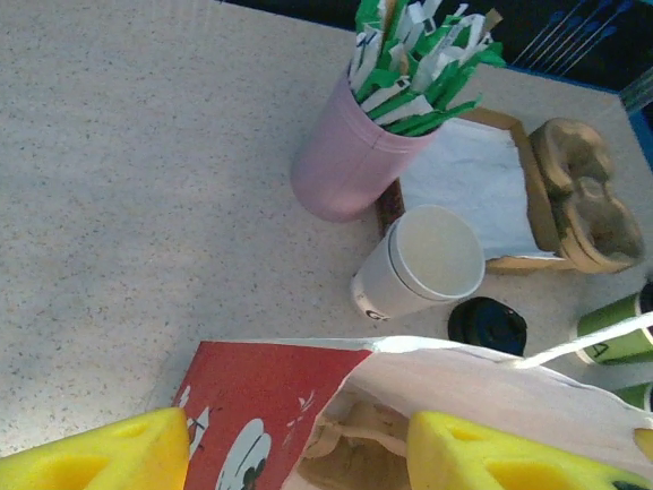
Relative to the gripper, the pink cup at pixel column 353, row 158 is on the right.
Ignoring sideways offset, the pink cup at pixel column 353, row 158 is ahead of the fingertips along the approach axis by 34.4 cm.
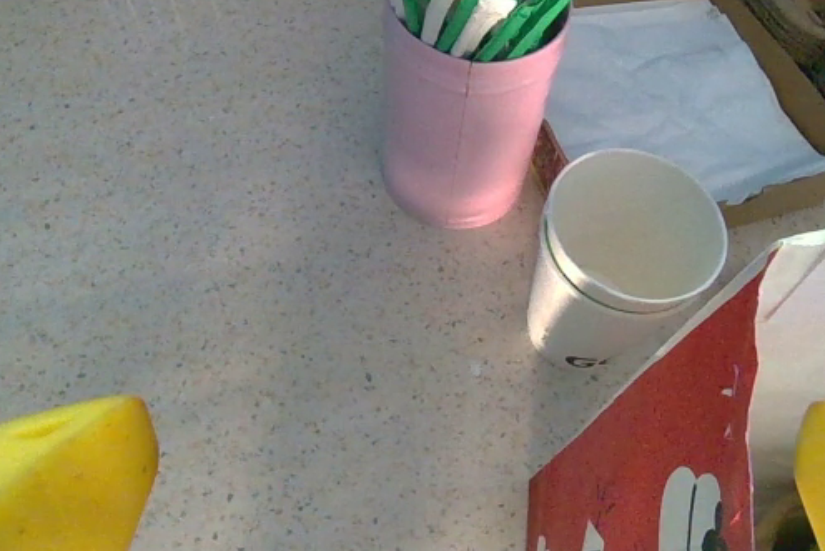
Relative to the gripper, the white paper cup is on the right.
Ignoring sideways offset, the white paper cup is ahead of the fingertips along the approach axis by 25.7 cm.
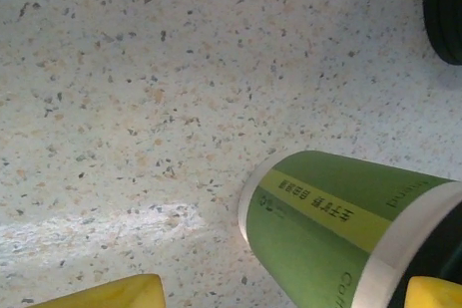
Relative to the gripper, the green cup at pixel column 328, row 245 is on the right.
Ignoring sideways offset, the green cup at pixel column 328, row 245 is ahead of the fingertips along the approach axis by 3.5 cm.
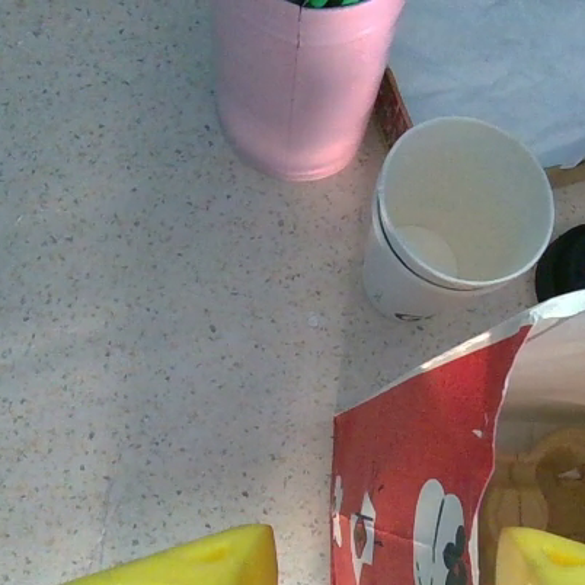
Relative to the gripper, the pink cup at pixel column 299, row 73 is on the left.
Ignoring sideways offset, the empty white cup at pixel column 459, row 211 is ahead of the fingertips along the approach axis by 27.0 cm.
